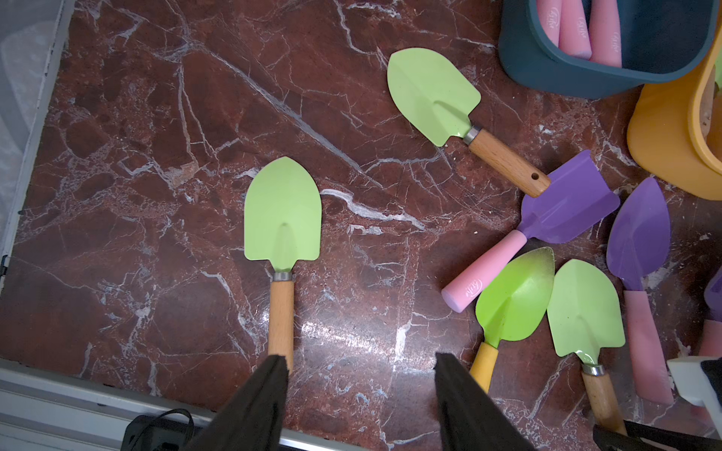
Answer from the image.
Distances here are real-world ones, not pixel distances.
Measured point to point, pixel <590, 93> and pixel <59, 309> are 55.8 cm apart.
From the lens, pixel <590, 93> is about 24.9 cm away.
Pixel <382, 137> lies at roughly 26.1 cm from the camera.
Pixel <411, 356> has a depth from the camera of 26.8 cm.
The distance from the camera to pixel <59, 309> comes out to 24.6 cm.
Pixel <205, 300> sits 25.4 cm from the camera.
